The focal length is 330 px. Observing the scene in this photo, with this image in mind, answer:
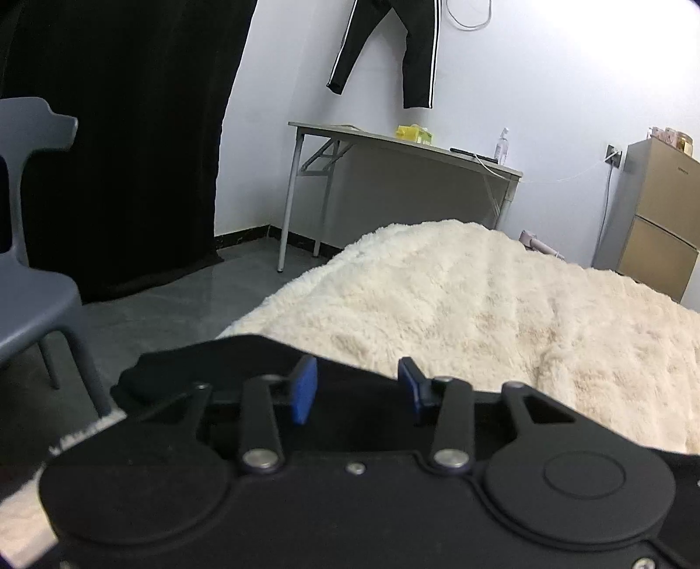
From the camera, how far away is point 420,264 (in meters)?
0.41

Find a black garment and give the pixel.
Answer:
(228,355)

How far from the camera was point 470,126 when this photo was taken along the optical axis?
52.20 inches

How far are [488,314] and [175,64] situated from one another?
1.34 metres

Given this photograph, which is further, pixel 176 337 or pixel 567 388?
pixel 176 337

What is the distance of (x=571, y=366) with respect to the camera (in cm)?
25.3

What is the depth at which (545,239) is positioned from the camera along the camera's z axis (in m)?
1.34

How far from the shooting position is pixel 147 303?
1075 mm

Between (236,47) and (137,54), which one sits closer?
(137,54)

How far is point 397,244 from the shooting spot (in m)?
0.47

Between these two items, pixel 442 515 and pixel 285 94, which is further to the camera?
pixel 285 94

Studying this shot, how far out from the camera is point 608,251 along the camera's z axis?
1082 mm

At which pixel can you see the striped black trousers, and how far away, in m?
(420,58), 1.227 m

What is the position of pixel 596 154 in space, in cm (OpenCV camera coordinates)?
(110.6, -62.8, 110.9)

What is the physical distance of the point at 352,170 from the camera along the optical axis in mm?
1635

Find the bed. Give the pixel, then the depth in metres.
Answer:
(481, 307), 0.342 metres

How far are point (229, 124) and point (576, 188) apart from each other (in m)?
1.70

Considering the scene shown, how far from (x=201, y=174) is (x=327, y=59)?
96.0cm

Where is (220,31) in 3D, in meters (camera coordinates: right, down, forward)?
(-0.569, -1.080, 0.947)

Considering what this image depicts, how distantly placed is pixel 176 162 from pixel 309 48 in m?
1.07
